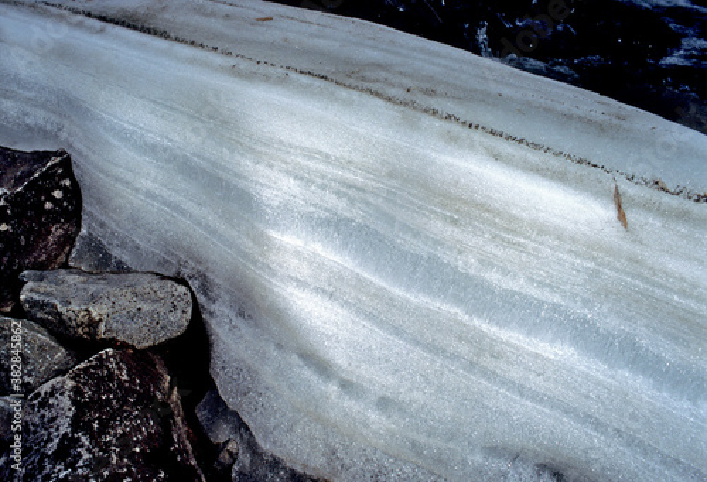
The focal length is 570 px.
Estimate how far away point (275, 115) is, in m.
1.083
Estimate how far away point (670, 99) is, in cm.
138.0
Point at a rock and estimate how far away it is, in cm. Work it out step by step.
Pixel: (108, 306)
Edge pixels: (20, 297), (190, 314)
Apparent span = sqrt((190 - 20)**2 + (314 - 297)**2) = 171 px
Real span ~ 30.0 cm
Depth = focal length * real span / apparent span = 570 * 30.0 / 171 = 100.0 cm
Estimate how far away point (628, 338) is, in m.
0.951
